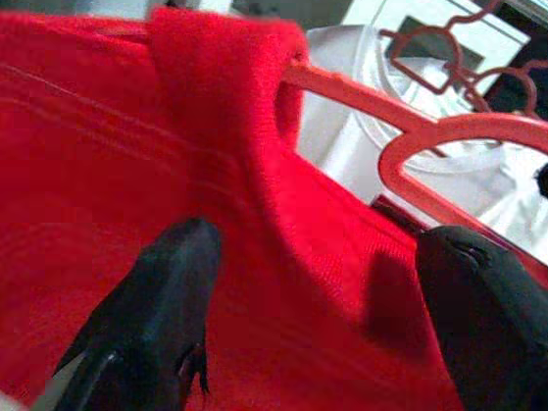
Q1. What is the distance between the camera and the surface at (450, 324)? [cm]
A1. about 8.0 cm

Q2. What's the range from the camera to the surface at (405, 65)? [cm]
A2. about 46.7 cm

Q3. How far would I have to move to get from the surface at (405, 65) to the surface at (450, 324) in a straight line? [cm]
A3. about 44.7 cm

